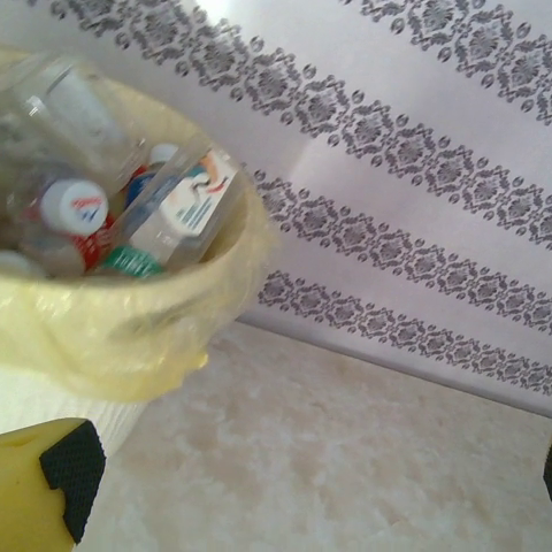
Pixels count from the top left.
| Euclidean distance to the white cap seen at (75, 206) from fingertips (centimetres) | 23.7 |
